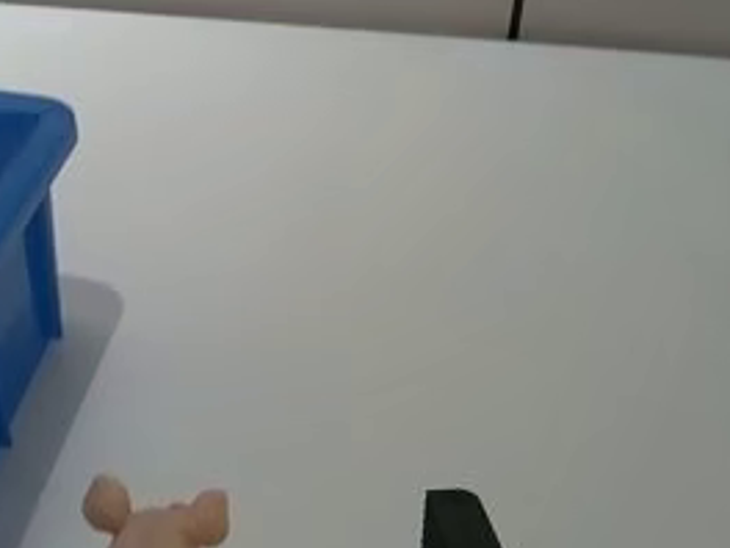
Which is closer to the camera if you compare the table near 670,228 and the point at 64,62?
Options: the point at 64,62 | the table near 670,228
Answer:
the table near 670,228
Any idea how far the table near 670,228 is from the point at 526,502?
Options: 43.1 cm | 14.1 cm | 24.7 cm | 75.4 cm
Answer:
14.1 cm
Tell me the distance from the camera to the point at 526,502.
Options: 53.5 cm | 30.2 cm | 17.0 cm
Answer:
30.2 cm
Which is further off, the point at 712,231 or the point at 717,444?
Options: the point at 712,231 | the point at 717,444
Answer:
the point at 712,231
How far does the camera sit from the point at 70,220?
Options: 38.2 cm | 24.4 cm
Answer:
38.2 cm
